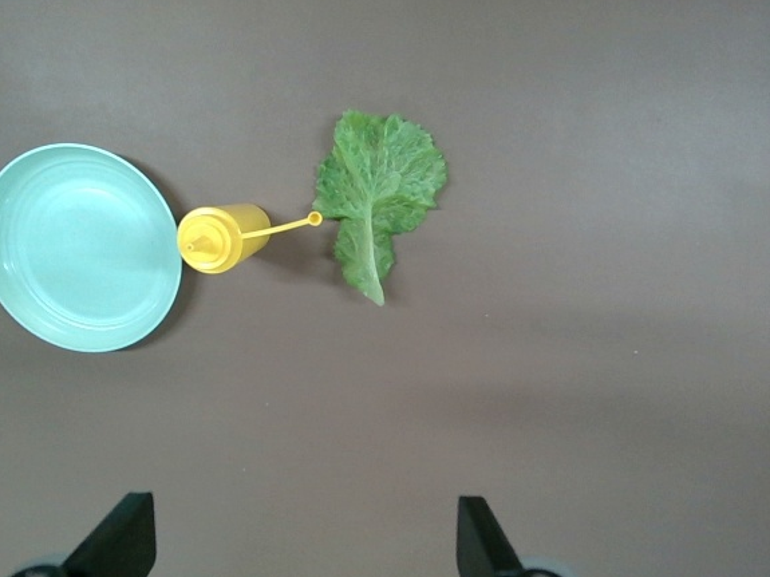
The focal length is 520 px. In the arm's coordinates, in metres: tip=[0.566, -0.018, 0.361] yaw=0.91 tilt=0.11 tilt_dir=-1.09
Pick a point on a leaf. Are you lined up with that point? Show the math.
Leaf: at (382, 177)
Where the gripper would land: (346, 301)
Error right in the picture: about 0.034 m
Error up in the picture: about 0.118 m
Picture right, in the arm's axes = (cos(yaw), sin(yaw)) = (cos(0.91), sin(0.91)) = (0.614, 0.790)
Picture up, in the arm's axes = (-sin(yaw), cos(yaw)) = (-0.790, 0.614)
Move = error right * picture right + error up * picture up = 0.034 * (0.614, 0.790) + 0.118 * (-0.790, 0.614) = (-0.072, 0.099) m
New position = tip + move = (0.566, -0.018) + (-0.072, 0.099) = (0.494, 0.081) m
Distance to move = sqrt((-0.072)^2 + 0.099^2) = 0.122 m
Lined up (within 0.02 m)? 0.122 >= 0.02, so no
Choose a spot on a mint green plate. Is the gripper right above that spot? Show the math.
Mint green plate: at (78, 233)
Where the gripper would land: (346, 301)
Error right in the picture: about -0.263 m
Error up in the picture: about 0.069 m
Picture right, in the arm's axes = (cos(yaw), sin(yaw)) = (cos(0.91), sin(0.91)) = (0.614, 0.790)
Picture up, in the arm's axes = (-sin(yaw), cos(yaw)) = (-0.790, 0.614)
Move = error right * picture right + error up * picture up = -0.263 * (0.614, 0.790) + 0.069 * (-0.790, 0.614) = (-0.216, -0.165) m
New position = tip + move = (0.566, -0.018) + (-0.216, -0.165) = (0.350, -0.183) m
Distance to move = sqrt((-0.216)^2 + (-0.165)^2) = 0.272 m
Lined up (within 0.02 m)? 0.272 >= 0.02, so no
